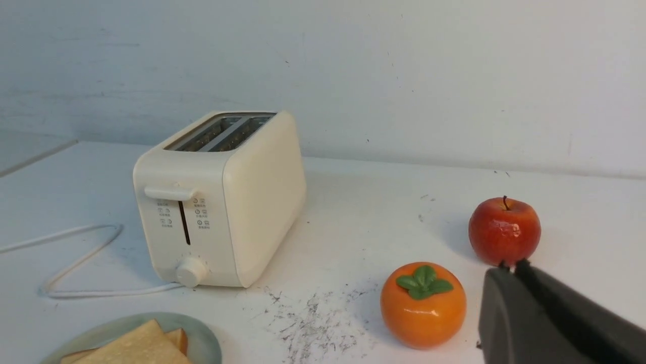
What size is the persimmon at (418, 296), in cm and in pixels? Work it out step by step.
Physical size ≈ 8.4 cm
Edge pixels: (403, 265), (442, 343)
Size in the image = √((442 − 403)² + (343 − 265)²) = 87 px
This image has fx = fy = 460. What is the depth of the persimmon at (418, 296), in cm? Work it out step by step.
Depth = focal length × physical size / size in the image = 460 × 8.4 / 87 = 44.4 cm
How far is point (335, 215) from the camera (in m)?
0.70
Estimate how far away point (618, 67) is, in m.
0.66
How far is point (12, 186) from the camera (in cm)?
96.9
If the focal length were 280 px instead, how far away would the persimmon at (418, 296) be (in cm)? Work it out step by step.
Depth = focal length × physical size / size in the image = 280 × 8.4 / 87 = 27.0 cm
